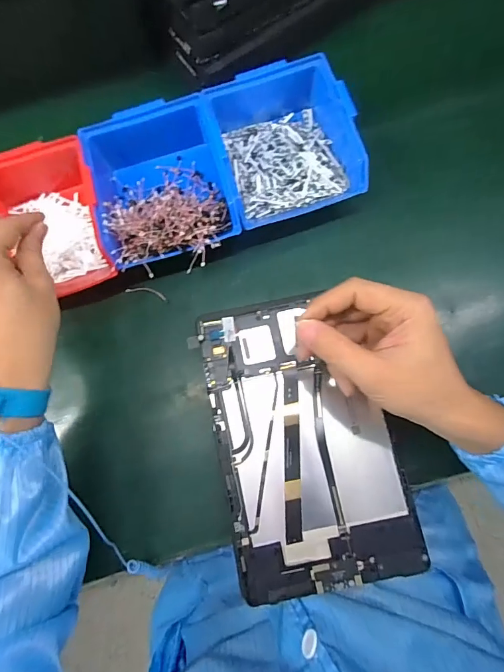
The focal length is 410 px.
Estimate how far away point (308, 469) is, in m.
0.350
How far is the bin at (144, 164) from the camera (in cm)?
39.6
